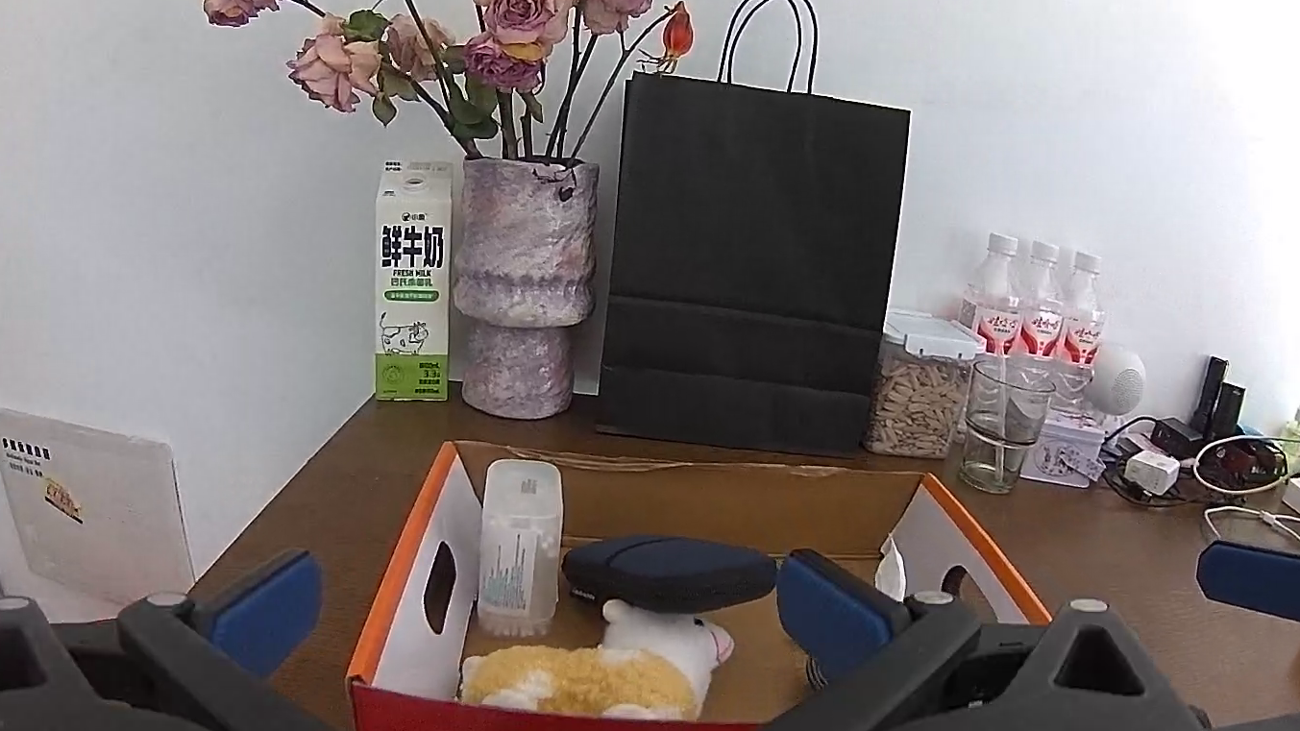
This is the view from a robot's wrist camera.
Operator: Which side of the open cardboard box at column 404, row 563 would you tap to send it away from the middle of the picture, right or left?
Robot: right
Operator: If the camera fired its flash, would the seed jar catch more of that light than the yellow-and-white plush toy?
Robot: no
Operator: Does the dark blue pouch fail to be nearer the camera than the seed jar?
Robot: no
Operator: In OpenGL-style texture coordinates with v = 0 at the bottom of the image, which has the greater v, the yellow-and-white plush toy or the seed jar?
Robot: the seed jar
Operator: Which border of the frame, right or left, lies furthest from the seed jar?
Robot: left
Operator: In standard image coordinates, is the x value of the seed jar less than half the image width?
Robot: no
